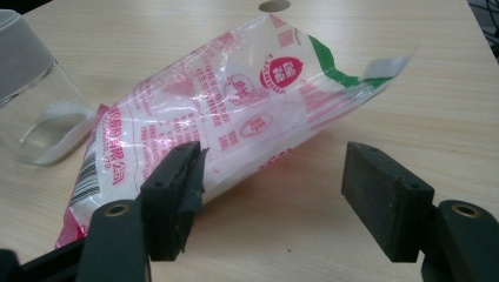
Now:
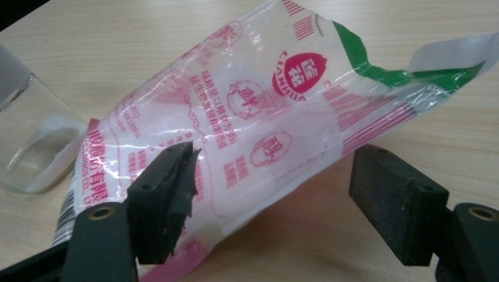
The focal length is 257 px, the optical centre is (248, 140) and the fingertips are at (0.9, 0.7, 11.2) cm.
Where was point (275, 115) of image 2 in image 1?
[261, 103]
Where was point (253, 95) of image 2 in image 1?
[244, 87]
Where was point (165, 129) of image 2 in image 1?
[172, 109]
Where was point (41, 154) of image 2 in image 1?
[52, 132]
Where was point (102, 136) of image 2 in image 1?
[119, 111]
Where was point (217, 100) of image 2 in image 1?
[215, 89]
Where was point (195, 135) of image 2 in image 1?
[197, 115]
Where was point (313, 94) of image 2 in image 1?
[291, 89]
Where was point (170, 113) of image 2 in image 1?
[177, 97]
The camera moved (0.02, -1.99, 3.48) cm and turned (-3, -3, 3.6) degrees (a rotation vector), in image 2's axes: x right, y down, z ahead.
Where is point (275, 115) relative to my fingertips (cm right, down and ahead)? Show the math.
Match in image 1: (261, 103)
Lens distortion: small
Without the rotation = (261, 103) rotated by (3, 3, -3.6) degrees = (272, 88)
Disparity in y = 88 - 115 = -27 px
Pixels from centre = 88 - 140 = -52 px
Depth = (focal length * move down - pixels from centre * move ahead) / disparity = (257 * (-1.99) - (-52) * 3.48) / (-27) = (-511.43 - (-180.96)) / (-27) = -330.47 / (-27) = 12.2 cm
Right of the camera = (x - centre x) * depth / focal length = (275 - 248) * 12.2 / 257 = 1.3 cm
Down from the camera = (y - centre y) * depth / focal length = (115 - 140) * 12.2 / 257 = -1.2 cm
From the fingertips = (right, down, depth) - fingertips = (1.3, -1.2, 12.2) - (0.9, 0.7, 11.2) = (0.4, -1.9, 1.0) cm
Between the fingers? maybe
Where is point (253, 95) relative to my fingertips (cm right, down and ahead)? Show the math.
Match in image 1: (244, 87)
Lens distortion: small
Without the rotation = (244, 87) rotated by (3, 3, -3.6) degrees = (254, 73)
Disparity in y = 73 - 95 = -22 px
Pixels from centre = 73 - 140 = -67 px
Depth = (focal length * move down - pixels from centre * move ahead) / disparity = (257 * (-1.99) - (-67) * 3.48) / (-22) = (-511.43 - (-233.16)) / (-22) = -278.27 / (-22) = 12.6 cm
Right of the camera = (x - centre x) * depth / focal length = (253 - 248) * 12.6 / 257 = 0.2 cm
Down from the camera = (y - centre y) * depth / focal length = (95 - 140) * 12.6 / 257 = -2.2 cm
From the fingertips = (right, down, depth) - fingertips = (0.2, -2.2, 12.6) - (0.9, 0.7, 11.2) = (-0.7, -2.9, 1.4) cm
Between the fingers? no
